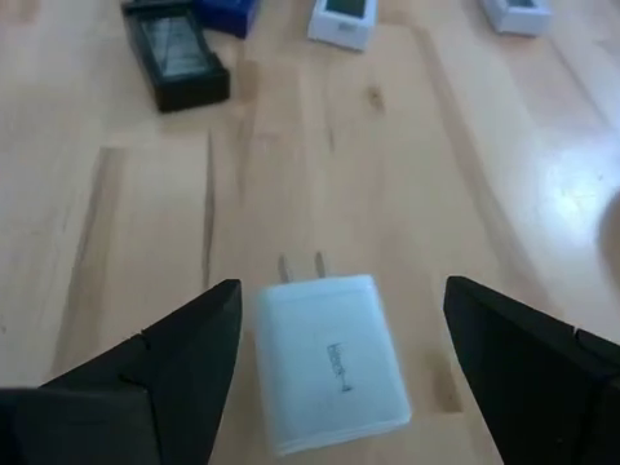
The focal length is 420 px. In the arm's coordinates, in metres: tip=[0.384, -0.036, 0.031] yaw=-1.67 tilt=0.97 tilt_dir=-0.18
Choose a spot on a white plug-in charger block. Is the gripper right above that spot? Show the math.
White plug-in charger block: at (332, 362)
Where the gripper would land: (342, 326)
Gap right in the image ≈ -0.003 m
Gap up in the image ≈ -0.010 m
Image right, in the arm's axes = (cos(yaw), sin(yaw)) = (cos(-1.67), sin(-1.67)) = (-0.099, -0.995)
Image up, in the arm's axes = (-sin(yaw), cos(yaw)) = (0.995, -0.099)
Move = gap right × image right + gap up × image up = -0.003 × (-0.099, -0.995) + (-0.010) × (0.995, -0.099) = (-0.010, 0.004) m
Goal = tip + move = (0.384, -0.036) + (-0.010, 0.004) = (0.374, -0.032) m
Length of the move = √((-0.010)² + 0.004²) = 0.011 m
Lined up (within 0.02 m)? 0.011 < 0.02, so yes
